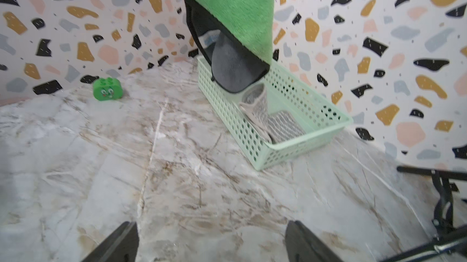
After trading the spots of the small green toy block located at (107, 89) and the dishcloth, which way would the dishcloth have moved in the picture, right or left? Left.
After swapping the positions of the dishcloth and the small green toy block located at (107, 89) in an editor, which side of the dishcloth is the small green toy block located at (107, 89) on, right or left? Right.
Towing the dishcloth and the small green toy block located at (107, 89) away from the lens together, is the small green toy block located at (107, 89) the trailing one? No.
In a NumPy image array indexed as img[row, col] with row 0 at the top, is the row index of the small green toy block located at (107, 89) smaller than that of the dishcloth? No.
